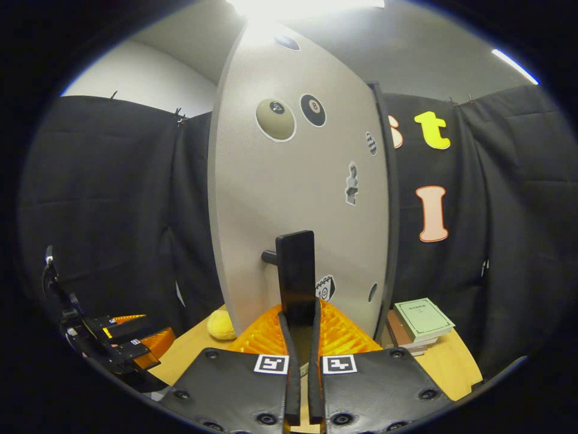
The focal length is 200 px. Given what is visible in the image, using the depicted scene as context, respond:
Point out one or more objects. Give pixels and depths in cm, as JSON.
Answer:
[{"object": "door", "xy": [302, 180], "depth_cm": 16.7}]

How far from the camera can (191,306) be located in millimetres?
1065

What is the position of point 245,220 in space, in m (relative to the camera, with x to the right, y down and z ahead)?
(-0.029, 0.002, 0.127)

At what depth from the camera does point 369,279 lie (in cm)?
29.5

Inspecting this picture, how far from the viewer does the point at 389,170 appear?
0.335m

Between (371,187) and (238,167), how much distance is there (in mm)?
228

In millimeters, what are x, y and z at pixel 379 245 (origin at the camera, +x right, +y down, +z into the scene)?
(161, 57, 315)

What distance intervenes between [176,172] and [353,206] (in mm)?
1202

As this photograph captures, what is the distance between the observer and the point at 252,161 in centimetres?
13.0

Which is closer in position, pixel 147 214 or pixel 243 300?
pixel 243 300

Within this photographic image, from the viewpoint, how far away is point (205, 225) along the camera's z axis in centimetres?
101.8

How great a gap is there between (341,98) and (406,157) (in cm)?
70.2

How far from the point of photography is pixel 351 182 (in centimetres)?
23.2

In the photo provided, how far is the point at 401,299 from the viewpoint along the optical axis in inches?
28.68

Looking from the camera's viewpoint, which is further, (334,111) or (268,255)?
(334,111)

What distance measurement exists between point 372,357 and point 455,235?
3.112 ft

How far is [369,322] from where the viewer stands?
331 millimetres

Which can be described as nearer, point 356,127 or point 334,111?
point 334,111
